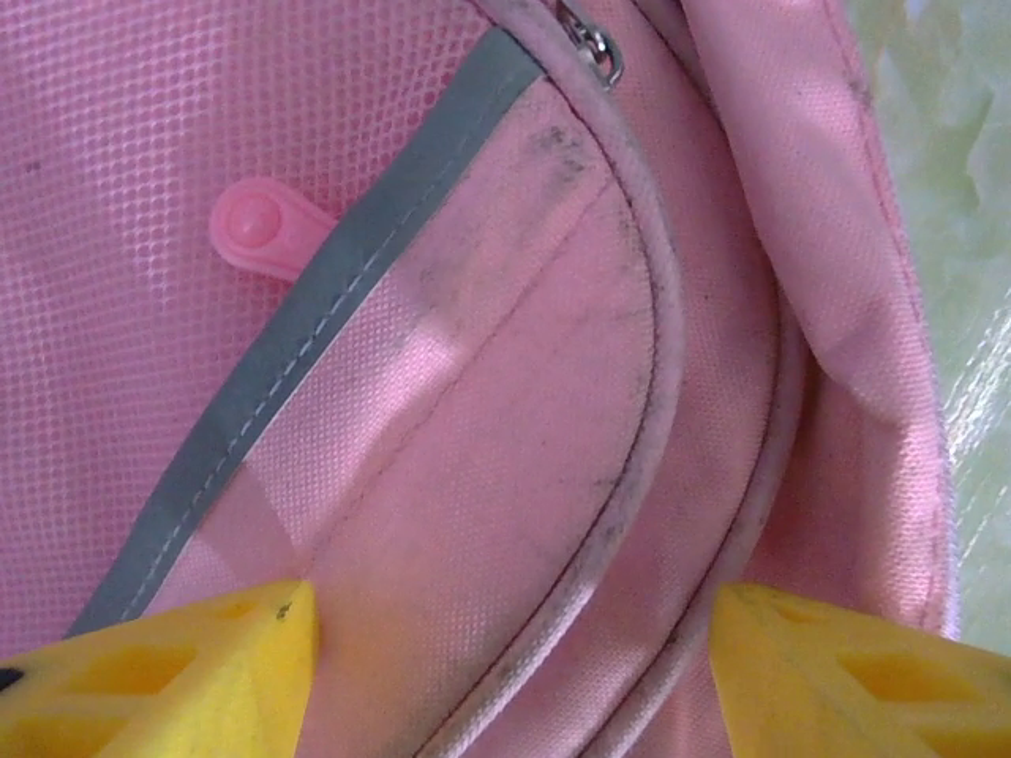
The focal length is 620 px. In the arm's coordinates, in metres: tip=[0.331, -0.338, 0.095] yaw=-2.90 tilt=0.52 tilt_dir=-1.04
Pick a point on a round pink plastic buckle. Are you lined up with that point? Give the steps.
Round pink plastic buckle: at (269, 229)
Spot straight below the gripper: (512, 572)
Offset right in the image ≈ -0.036 m
Offset up in the image ≈ 0.051 m
Image right, in the arm's axes = (cos(yaw), sin(yaw)) = (cos(-2.90), sin(-2.90)) = (-0.971, -0.239)
Image up, in the arm's axes = (-sin(yaw), cos(yaw)) = (0.239, -0.971)
Move = offset right × image right + offset up × image up = -0.036 × (-0.971, -0.239) + 0.051 × (0.239, -0.971) = (0.047, -0.041) m
New position = tip + move = (0.331, -0.338) + (0.047, -0.041) = (0.378, -0.379) m
Length of the move = √(0.047² + (-0.041)²) = 0.062 m
Lined up (within 0.02 m)? 0.062 ≥ 0.02, so no
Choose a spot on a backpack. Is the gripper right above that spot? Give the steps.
Backpack: at (545, 348)
Spot straight below the gripper: (512, 572)
Offset right in the image ≈ 0.004 m
Offset up in the image ≈ 0.034 m
Image right, in the arm's axes = (cos(yaw), sin(yaw)) = (cos(-2.90), sin(-2.90)) = (-0.971, -0.239)
Image up, in the arm's axes = (-sin(yaw), cos(yaw)) = (0.239, -0.971)
Move = offset right × image right + offset up × image up = 0.004 × (-0.971, -0.239) + 0.034 × (0.239, -0.971) = (0.004, -0.034) m
New position = tip + move = (0.331, -0.338) + (0.004, -0.034) = (0.335, -0.372) m
Length of the move = √(0.004² + (-0.034)²) = 0.034 m
Lined up (within 0.02 m)? 0.034 ≥ 0.02, so no
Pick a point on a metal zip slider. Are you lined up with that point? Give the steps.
Metal zip slider: at (597, 48)
Spot straight below the gripper: (512, 572)
Offset right in the image ≈ 0.012 m
Offset up in the image ≈ 0.078 m
Image right, in the arm's axes = (cos(yaw), sin(yaw)) = (cos(-2.90), sin(-2.90)) = (-0.971, -0.239)
Image up, in the arm's axes = (-sin(yaw), cos(yaw)) = (0.239, -0.971)
Move = offset right × image right + offset up × image up = 0.012 × (-0.971, -0.239) + 0.078 × (0.239, -0.971) = (0.007, -0.079) m
New position = tip + move = (0.331, -0.338) + (0.007, -0.079) = (0.338, -0.417) m
Length of the move = √(0.007² + (-0.079)²) = 0.079 m
Lined up (within 0.02 m)? 0.079 ≥ 0.02, so no
